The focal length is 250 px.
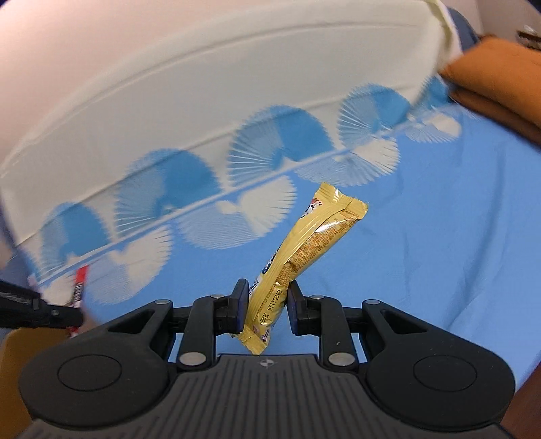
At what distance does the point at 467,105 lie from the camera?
0.593 meters

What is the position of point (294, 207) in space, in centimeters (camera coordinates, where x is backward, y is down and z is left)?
(-49.6, -3.7, -5.2)

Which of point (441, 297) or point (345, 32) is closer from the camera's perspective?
point (441, 297)

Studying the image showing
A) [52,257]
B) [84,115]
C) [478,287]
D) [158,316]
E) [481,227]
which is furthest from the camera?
[52,257]

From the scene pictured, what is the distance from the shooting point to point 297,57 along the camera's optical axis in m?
0.524

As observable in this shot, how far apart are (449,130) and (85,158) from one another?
94.9 cm

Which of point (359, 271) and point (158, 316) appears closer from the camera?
point (158, 316)

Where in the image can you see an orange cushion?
(497, 78)

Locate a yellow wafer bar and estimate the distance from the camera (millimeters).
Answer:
(300, 250), 127 millimeters

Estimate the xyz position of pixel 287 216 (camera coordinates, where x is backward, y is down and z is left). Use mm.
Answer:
(-481, -18, -36)

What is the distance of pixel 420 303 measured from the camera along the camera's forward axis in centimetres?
27.1

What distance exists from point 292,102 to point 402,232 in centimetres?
39.7

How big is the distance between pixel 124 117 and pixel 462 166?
76.4cm

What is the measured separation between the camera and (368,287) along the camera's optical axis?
0.319m

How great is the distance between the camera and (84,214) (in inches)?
19.63

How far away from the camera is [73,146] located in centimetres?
45.5

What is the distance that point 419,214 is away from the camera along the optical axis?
1.242 ft

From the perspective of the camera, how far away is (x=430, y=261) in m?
0.309

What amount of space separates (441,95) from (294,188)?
0.679m
